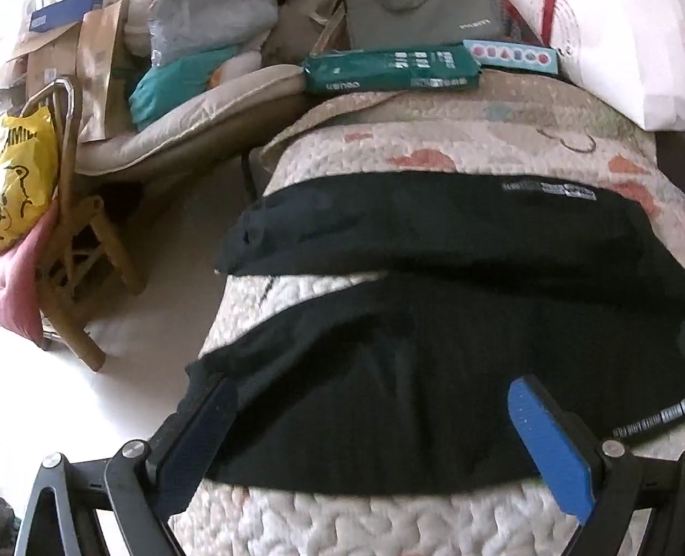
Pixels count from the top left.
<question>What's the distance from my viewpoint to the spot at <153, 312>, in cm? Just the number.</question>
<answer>77.6</answer>
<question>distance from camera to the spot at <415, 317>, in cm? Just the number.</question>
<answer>25.2</answer>
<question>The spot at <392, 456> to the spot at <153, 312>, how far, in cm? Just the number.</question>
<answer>78.9</answer>
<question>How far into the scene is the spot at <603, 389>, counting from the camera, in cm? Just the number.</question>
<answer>18.5</answer>
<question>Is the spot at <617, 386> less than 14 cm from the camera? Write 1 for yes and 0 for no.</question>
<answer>0</answer>
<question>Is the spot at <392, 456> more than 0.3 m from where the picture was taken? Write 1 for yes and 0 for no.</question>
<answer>0</answer>
